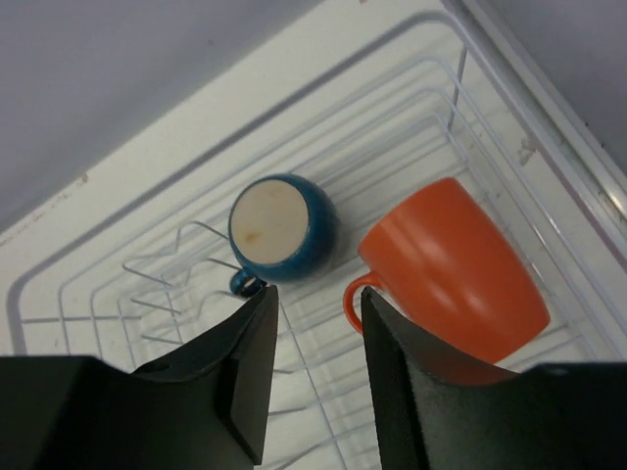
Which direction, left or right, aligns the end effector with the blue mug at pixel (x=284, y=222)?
left
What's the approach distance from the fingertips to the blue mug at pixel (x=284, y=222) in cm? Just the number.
10.2
